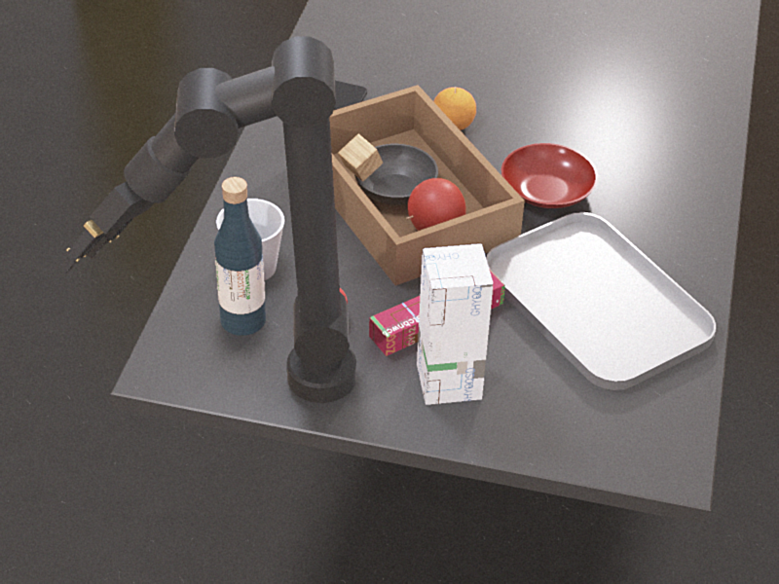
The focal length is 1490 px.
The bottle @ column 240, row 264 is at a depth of 1.9 metres.
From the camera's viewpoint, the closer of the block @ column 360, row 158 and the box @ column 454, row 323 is the box.
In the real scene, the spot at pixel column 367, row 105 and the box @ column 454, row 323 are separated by 0.5 metres, point to point.
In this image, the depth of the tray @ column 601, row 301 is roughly 2.0 metres.
